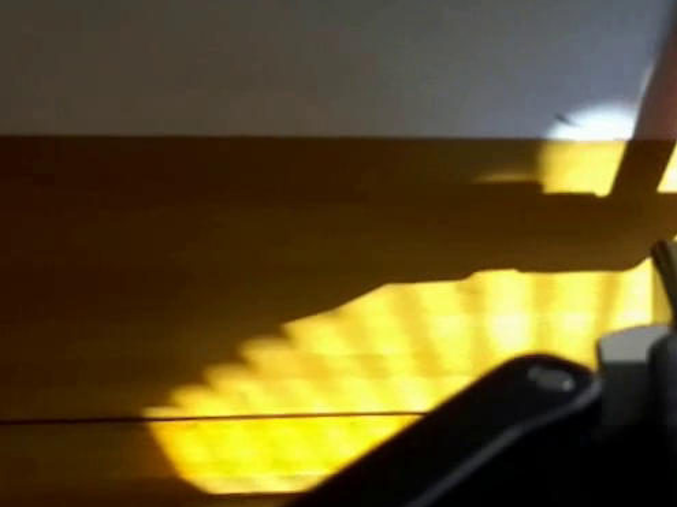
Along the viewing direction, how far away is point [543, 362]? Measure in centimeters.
12.0
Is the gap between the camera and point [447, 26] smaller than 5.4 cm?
nope
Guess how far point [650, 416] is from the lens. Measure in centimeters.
11.7
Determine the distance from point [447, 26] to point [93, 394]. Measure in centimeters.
22.1
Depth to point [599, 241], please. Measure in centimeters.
19.4
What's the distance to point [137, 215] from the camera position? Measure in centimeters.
19.4
